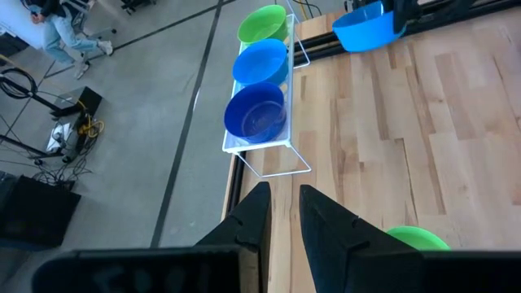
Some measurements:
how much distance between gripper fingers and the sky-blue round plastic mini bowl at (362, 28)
About 38.4 centimetres from the sky-blue round plastic mini bowl at (362, 28).
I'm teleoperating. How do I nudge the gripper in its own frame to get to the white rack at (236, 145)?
The fingertips will meet the white rack at (236, 145) after a gripper-frame move of 6.0 centimetres left, 10.6 centimetres down and 36.8 centimetres forward.
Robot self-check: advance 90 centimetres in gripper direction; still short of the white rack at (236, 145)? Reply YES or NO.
NO
